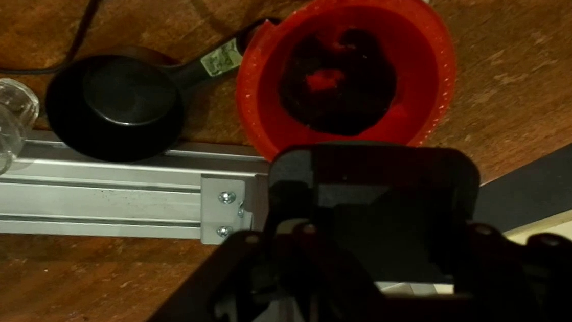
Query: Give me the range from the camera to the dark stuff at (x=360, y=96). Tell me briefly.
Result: I'd say 30 cm.
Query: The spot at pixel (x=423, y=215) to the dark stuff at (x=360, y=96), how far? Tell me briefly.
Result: Roughly 18 cm.
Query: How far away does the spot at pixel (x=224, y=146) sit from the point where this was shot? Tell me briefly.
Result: 32 cm.
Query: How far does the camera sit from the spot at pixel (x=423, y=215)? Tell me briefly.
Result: Somewhere near 14 cm.
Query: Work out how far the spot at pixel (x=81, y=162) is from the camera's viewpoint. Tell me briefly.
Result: About 28 cm.
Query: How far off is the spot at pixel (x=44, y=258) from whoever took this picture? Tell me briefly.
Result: About 40 cm from the camera.
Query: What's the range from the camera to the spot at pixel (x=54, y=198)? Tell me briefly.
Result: Estimated at 30 cm.
